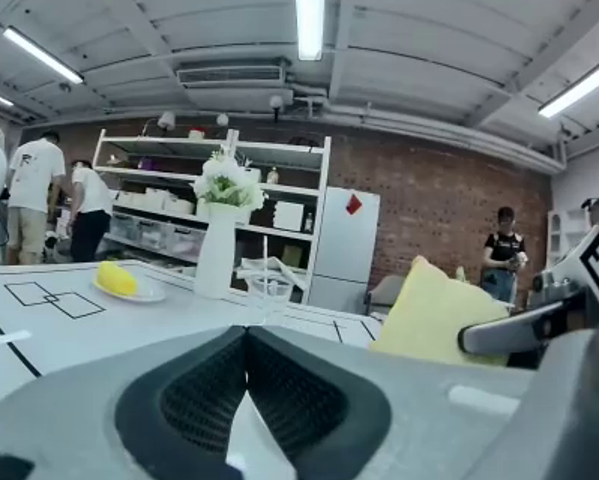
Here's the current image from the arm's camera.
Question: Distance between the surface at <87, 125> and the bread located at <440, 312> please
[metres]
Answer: 5.507 m

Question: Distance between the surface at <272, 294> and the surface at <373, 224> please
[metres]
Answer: 1.989 m

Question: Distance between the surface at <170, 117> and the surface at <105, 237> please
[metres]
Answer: 1.771 m

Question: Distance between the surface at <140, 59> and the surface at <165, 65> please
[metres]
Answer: 0.376 m

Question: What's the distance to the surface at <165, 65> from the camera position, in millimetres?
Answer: 1921 mm

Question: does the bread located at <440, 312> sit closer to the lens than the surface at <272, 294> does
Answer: yes

